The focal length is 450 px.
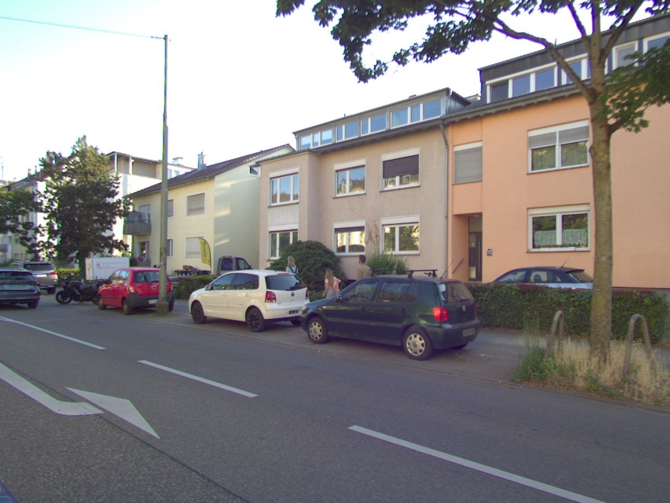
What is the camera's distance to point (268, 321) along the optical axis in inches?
414

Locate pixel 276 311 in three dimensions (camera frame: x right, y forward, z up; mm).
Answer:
(-1385, 10588, -1377)

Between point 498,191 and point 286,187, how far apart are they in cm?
1407

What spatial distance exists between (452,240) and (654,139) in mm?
7928

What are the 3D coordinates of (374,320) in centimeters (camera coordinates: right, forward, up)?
(72, 817, -123)

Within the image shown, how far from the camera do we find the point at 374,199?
22.5 meters

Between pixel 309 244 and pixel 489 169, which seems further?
pixel 309 244

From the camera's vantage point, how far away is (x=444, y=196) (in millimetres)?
19894

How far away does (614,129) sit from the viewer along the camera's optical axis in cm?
606

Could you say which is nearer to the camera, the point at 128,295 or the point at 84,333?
the point at 84,333

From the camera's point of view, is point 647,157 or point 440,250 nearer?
point 647,157

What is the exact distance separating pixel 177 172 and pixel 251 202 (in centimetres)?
1856

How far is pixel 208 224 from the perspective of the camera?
107 ft

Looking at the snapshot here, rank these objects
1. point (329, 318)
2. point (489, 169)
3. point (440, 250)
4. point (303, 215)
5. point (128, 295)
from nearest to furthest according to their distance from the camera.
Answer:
point (329, 318) < point (128, 295) < point (489, 169) < point (440, 250) < point (303, 215)

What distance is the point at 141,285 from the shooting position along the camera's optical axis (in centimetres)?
1466

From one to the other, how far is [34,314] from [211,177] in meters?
18.4

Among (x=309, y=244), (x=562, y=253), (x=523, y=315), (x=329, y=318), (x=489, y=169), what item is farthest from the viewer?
(x=309, y=244)

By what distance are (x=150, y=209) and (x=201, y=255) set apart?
1206 centimetres

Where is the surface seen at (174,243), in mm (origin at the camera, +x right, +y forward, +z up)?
(-12782, 35733, 649)

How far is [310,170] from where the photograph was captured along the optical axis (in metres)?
24.5

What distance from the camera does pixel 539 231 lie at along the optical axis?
17.3 metres

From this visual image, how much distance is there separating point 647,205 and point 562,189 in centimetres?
273

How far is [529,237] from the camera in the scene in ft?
57.2
